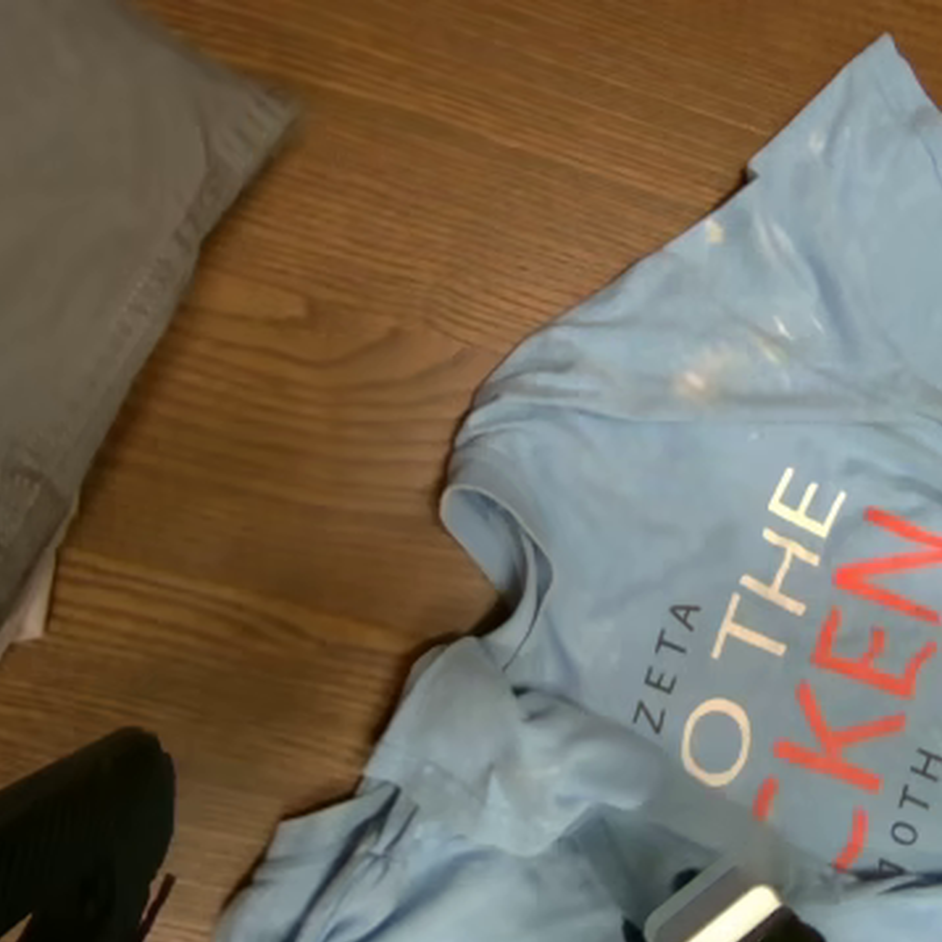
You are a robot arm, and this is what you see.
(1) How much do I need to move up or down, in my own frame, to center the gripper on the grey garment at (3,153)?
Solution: 4.6 cm up
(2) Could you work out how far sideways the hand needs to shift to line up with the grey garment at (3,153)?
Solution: 18.1 cm left
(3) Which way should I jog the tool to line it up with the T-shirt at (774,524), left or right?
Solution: right
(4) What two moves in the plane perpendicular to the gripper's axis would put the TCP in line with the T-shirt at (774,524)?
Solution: 8.7 cm right / 11.7 cm down
